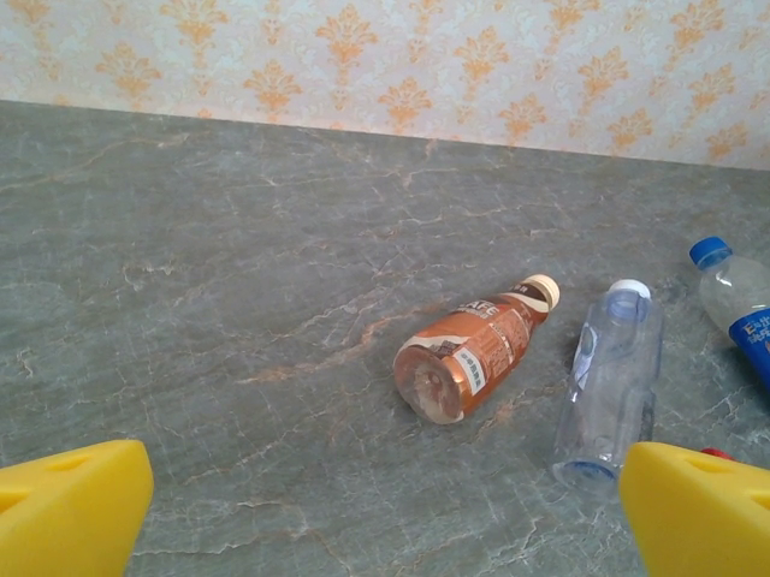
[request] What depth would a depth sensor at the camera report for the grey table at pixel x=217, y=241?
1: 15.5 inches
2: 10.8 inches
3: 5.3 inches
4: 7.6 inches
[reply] 1: 15.5 inches
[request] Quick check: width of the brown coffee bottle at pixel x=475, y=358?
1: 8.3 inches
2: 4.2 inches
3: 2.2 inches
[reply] 3: 2.2 inches
